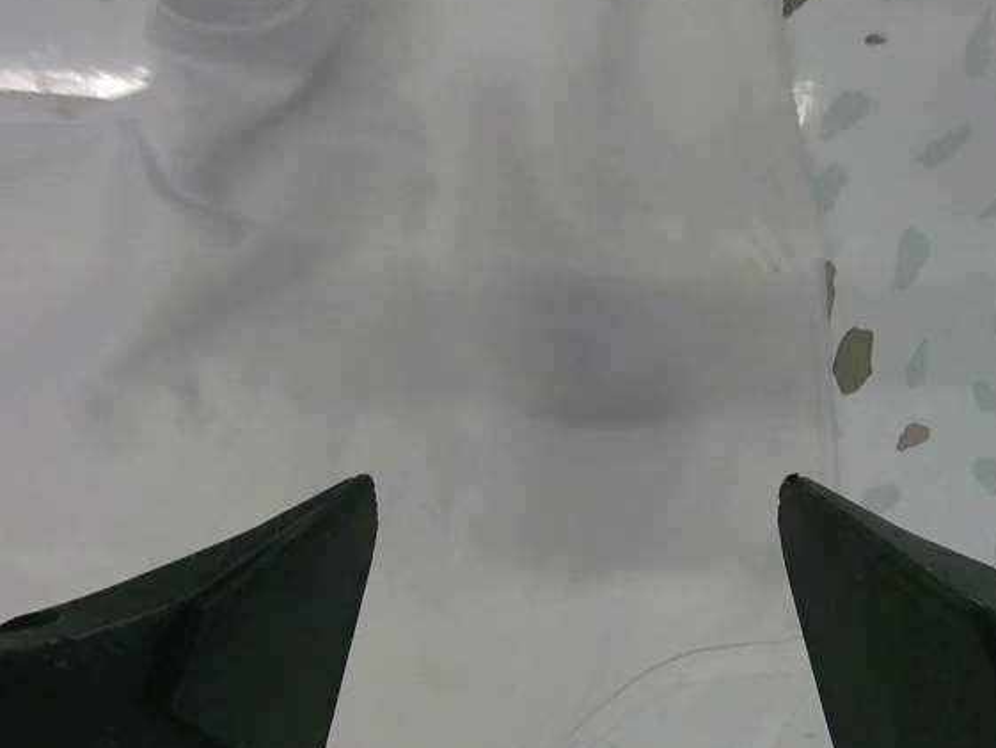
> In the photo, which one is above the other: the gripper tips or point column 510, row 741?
The gripper tips.
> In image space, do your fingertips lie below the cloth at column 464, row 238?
Yes.
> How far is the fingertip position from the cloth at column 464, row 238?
0.081 m.
